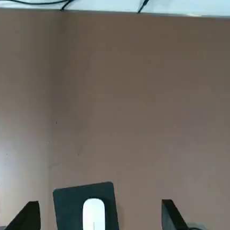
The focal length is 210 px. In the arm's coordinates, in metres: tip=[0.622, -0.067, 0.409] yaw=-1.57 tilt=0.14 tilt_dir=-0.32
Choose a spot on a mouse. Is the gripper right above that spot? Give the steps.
Mouse: pixel (94, 218)
Spot straight below the gripper: (104, 151)
Gap right in the image ≈ -0.025 m
Gap up in the image ≈ -0.163 m
Image right, in the arm's axes = (cos(yaw), sin(yaw)) = (cos(-1.57), sin(-1.57)) = (0.001, -1.000)
Image up, in the arm's axes = (-sin(yaw), cos(yaw)) = (1.000, 0.001)
Move = gap right · image right + gap up · image up = -0.025 · (0.001, -1.000) + (-0.163) · (1.000, 0.001) = (-0.163, 0.025) m
Target = tip + move = (0.622, -0.067) + (-0.163, 0.025) = (0.459, -0.042) m
Length of the move = √((-0.163)² + 0.025²) = 0.165 m
Lined up (within 0.02 m)? 0.165 ≥ 0.02, so no
